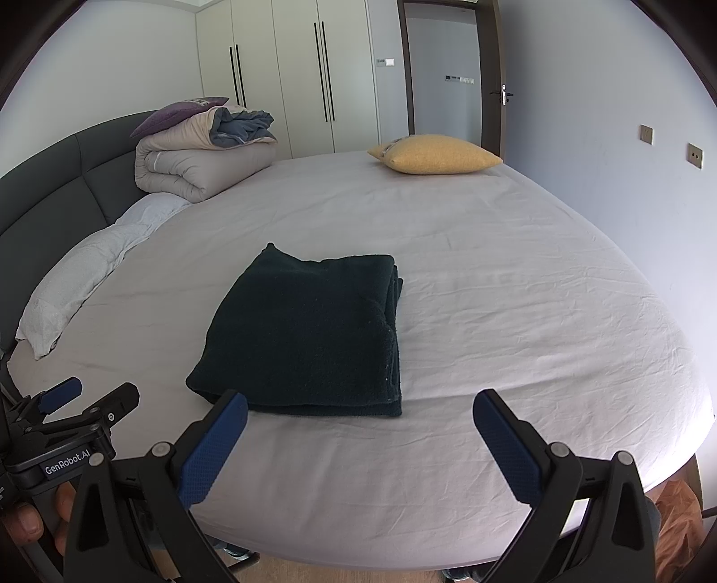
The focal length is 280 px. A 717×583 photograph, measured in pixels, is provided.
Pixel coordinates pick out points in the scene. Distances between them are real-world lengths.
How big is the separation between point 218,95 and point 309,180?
1.941 meters

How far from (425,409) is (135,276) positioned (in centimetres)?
79.7

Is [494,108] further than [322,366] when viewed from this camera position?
Yes

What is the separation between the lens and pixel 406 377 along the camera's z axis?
29.8 cm

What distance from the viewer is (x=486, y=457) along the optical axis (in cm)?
21.4

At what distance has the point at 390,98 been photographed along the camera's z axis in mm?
2124

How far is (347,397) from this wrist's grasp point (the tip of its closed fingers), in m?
0.126

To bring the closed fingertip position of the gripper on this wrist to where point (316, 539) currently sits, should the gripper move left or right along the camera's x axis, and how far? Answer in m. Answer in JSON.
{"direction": "left", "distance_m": 0.039}

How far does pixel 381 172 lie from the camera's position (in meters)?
0.980

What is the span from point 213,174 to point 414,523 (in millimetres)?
1376

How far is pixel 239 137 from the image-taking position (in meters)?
1.061

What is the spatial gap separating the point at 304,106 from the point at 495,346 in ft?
8.229

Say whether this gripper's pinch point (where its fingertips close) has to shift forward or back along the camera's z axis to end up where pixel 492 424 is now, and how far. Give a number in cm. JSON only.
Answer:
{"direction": "back", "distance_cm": 3.7}

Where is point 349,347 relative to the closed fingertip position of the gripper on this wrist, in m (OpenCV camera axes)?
(-0.012, 0.007, 0.158)

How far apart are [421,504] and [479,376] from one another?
0.520 ft

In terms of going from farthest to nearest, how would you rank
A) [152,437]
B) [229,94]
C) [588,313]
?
[229,94] > [588,313] > [152,437]

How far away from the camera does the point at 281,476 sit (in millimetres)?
220

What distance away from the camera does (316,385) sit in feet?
0.849

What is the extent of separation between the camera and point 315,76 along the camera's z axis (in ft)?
5.650

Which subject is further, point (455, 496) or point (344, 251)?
point (344, 251)

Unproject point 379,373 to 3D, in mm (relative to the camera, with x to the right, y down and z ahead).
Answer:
(19, 63, 254)

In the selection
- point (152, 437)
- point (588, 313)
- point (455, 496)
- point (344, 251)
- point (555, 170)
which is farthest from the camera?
point (555, 170)

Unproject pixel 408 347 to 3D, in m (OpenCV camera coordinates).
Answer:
(0.060, 0.050, 0.332)

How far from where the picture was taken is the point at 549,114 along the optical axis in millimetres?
1281

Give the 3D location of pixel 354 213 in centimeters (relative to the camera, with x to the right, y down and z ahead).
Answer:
(-1.3, -23.6, 67.2)

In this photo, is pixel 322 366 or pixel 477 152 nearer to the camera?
pixel 322 366

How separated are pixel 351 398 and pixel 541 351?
251 mm
